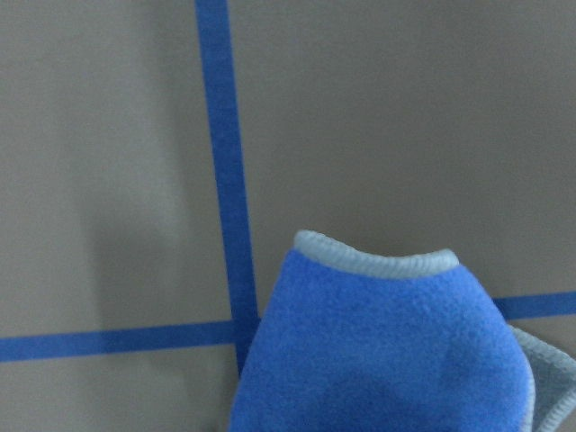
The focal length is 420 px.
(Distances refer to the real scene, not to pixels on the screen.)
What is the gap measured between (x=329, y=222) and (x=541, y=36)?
92 mm

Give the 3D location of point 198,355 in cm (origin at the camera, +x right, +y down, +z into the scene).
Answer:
(-3.5, 5.5, 16.1)

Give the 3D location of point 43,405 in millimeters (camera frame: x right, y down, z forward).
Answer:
(-97, 76, 164)

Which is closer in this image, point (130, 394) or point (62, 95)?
point (62, 95)

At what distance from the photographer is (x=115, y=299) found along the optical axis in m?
0.154

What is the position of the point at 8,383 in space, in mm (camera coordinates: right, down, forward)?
(-109, 66, 161)

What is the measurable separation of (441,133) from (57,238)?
13.9cm

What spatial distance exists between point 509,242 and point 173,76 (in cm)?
13.2

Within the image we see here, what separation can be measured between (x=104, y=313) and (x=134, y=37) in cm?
9.8

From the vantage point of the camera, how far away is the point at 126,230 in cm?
14.7

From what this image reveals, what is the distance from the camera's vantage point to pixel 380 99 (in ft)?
0.454

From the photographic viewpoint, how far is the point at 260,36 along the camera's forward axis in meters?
0.132

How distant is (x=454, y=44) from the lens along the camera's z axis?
135 mm

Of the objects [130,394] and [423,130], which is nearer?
[423,130]

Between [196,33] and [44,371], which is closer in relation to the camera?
[196,33]

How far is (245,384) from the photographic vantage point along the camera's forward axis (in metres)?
0.148

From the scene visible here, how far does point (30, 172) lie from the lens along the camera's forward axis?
0.460 ft

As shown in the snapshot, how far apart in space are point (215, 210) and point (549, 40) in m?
0.125

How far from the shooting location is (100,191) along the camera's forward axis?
0.143 m

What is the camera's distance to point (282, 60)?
0.440 feet

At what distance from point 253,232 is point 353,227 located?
36 millimetres
